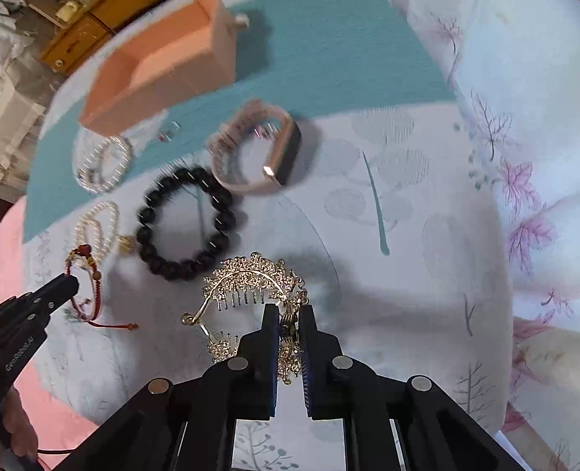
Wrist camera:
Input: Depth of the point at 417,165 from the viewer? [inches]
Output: 6.0 inches
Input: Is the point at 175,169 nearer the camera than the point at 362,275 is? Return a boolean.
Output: False
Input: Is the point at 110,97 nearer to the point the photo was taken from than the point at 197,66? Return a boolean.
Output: False
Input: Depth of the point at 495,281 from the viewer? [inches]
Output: 5.0 inches
